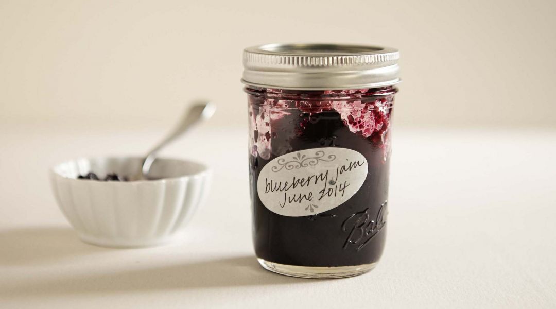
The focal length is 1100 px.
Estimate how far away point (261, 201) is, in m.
0.539
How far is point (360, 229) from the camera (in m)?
0.531
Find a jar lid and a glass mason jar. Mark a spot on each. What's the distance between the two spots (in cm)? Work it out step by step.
Jar lid: pixel (320, 66), depth ≈ 50.7 cm
Glass mason jar: pixel (319, 155), depth ≈ 51.6 cm
Difference in the image plane ≈ 4.1 cm
Depth difference = 51.6 − 50.7 = 0.9 cm
Total distance = √(difference in the image plane² + depth difference²) = √(4.1² + 0.9²) = 4.2 cm
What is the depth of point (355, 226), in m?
0.529
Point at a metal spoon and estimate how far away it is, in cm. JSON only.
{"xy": [181, 128], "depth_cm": 69.3}
